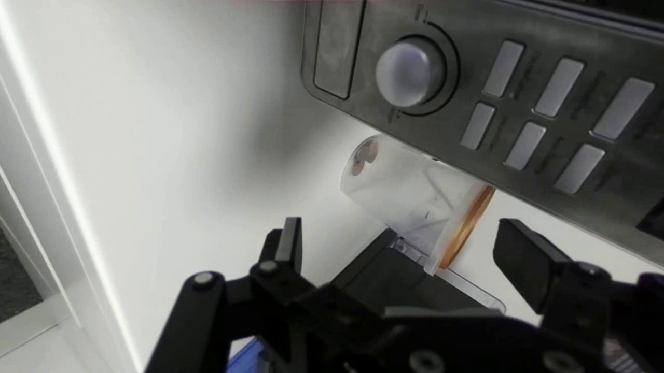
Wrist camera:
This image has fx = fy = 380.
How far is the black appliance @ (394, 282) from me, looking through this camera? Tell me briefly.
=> Its depth is about 591 millimetres.
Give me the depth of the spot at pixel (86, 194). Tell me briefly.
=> That's 177 millimetres.
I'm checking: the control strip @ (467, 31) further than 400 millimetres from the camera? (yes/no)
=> No
